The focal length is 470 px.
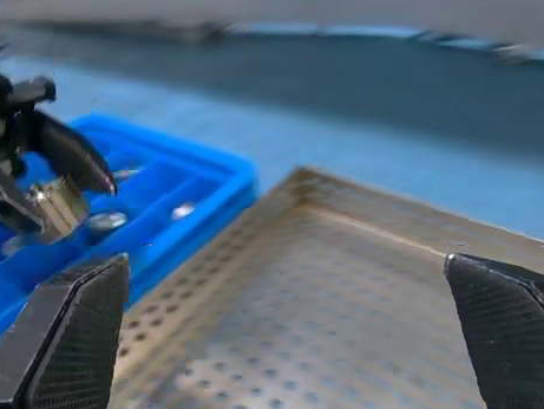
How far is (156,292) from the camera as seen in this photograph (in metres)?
0.303

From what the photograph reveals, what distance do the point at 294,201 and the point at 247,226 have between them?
60mm

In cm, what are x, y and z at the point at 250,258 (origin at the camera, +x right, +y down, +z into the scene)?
(-1.7, 4.3, 36.3)

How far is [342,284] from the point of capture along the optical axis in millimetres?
336

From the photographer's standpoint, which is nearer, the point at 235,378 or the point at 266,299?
the point at 235,378

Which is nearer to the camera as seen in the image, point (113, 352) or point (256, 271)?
point (113, 352)

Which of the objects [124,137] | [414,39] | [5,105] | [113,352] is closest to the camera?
[113,352]

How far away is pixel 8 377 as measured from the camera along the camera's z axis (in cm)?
5.7

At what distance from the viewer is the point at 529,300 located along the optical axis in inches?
3.08

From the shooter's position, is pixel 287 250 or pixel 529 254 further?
pixel 287 250

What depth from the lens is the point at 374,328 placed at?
0.996 ft

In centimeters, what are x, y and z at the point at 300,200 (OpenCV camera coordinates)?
(2.3, -0.2, 40.3)

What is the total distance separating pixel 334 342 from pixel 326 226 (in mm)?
112

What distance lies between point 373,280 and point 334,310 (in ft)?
0.129

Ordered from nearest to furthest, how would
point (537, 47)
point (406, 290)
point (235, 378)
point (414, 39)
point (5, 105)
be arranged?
point (5, 105) < point (235, 378) < point (406, 290) < point (537, 47) < point (414, 39)

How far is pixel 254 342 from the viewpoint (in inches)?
11.88

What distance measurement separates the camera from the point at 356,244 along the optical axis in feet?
1.201

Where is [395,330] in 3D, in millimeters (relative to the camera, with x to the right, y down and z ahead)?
(79, 82, 302)

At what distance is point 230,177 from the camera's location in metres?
0.374

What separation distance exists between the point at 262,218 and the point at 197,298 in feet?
0.283

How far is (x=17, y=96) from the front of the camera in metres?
0.250

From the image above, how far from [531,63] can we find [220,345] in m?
0.517
